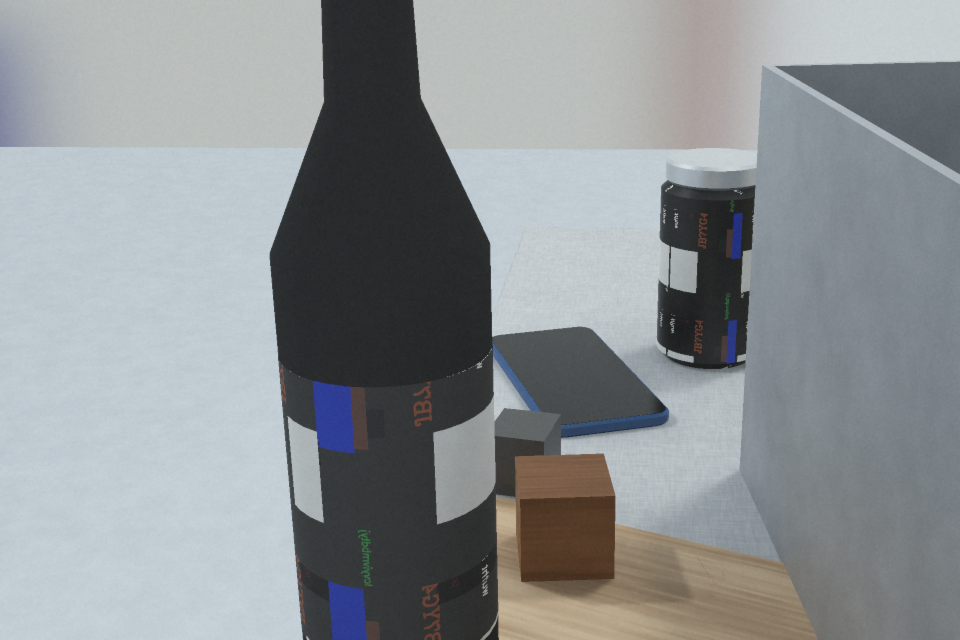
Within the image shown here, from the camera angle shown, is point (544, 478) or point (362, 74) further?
point (544, 478)

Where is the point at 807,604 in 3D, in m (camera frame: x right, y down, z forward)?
(0.143, 0.124, 0.517)

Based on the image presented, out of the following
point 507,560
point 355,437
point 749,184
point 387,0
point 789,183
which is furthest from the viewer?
point 749,184

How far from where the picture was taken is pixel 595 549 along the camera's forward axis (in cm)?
54.4

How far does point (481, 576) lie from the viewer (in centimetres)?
43.0

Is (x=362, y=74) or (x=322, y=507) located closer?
(x=362, y=74)

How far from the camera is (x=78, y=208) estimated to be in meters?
4.28

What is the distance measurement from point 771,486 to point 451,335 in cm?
25.5

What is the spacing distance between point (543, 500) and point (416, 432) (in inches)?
6.16

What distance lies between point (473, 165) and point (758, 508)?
4.26 m

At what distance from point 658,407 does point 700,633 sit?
0.730 feet

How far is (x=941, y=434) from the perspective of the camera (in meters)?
0.36

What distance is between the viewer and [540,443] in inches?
24.19

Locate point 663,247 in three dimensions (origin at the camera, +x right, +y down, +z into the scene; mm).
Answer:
(121, -48, 783)

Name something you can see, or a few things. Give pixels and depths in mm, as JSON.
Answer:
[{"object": "phone", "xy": [577, 381], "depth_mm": 755}, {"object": "block", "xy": [565, 517], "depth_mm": 538}]

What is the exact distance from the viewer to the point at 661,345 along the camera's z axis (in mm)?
805

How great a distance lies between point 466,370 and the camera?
1.306 feet

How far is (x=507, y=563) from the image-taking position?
1.852ft
